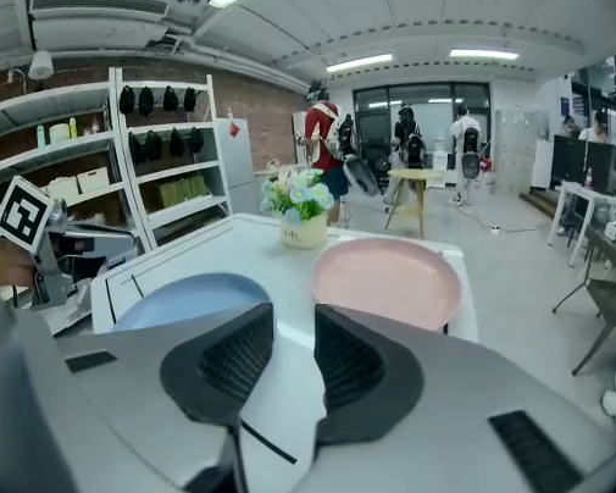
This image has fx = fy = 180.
how far is the surface at 279,89 from the surface at 408,225 in real life Answer: 3.76 metres
How far back from the lens is the surface at 255,140? Answer: 2.95 metres
how far away is the surface at 347,54 from the camera in this shot Answer: 2.42 metres
